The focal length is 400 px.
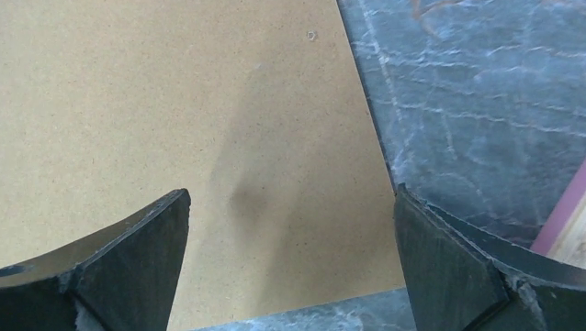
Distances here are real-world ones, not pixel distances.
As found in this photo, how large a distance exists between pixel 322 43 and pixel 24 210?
192 mm

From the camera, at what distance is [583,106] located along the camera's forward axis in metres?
0.136

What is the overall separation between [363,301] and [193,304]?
79 mm

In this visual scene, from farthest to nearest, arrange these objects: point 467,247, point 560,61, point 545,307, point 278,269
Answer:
1. point 278,269
2. point 560,61
3. point 467,247
4. point 545,307

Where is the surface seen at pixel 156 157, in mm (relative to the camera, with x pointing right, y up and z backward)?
(-67, 4, -195)

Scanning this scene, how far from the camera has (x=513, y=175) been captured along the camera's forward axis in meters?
0.142

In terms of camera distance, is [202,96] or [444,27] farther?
[202,96]

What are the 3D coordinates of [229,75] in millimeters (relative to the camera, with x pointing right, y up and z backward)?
(-29, 41, -181)

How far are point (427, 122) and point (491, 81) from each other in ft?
0.090

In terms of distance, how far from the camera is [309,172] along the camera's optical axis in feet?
0.548

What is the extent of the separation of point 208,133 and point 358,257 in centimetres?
8.7

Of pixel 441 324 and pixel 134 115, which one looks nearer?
pixel 441 324

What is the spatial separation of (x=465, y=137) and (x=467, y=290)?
7.9 centimetres

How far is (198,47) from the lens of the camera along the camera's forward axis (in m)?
0.188

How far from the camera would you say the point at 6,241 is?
0.229 m

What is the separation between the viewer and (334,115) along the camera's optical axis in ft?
0.537

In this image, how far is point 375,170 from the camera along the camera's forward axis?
158 mm

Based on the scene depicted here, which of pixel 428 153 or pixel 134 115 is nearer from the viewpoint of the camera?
pixel 428 153

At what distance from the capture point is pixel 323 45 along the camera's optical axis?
167 mm

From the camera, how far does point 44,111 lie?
22.3cm

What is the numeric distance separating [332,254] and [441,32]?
0.098m

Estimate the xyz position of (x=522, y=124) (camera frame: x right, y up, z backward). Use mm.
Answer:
(83, 15, -142)

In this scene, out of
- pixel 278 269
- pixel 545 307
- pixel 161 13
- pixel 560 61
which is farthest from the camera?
pixel 161 13
